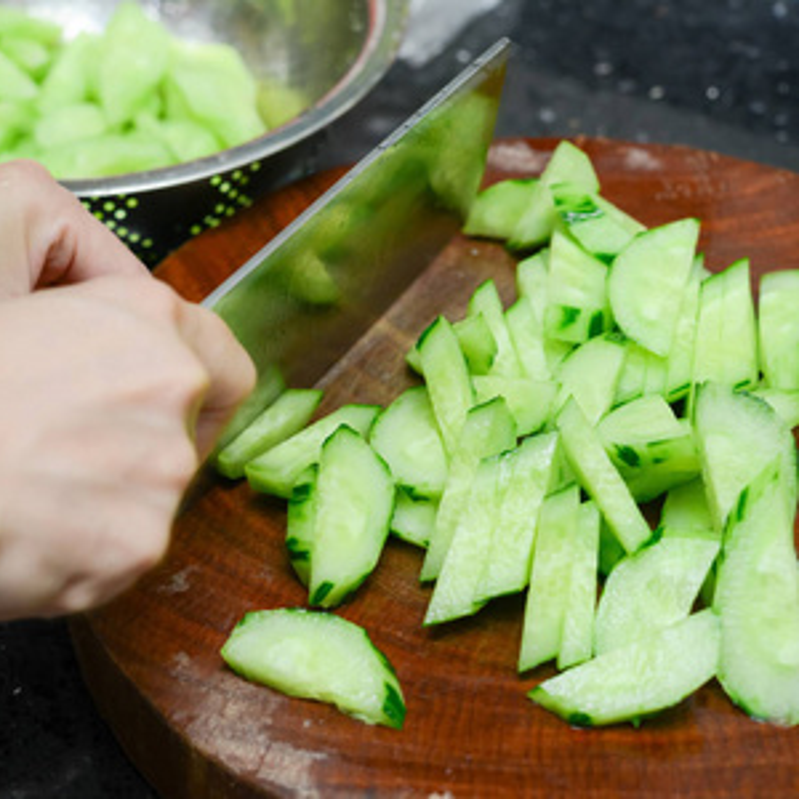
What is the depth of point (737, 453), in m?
0.56
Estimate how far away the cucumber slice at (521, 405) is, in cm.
59.5
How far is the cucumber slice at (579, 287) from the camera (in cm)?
63.1
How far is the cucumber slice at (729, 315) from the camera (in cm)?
61.4
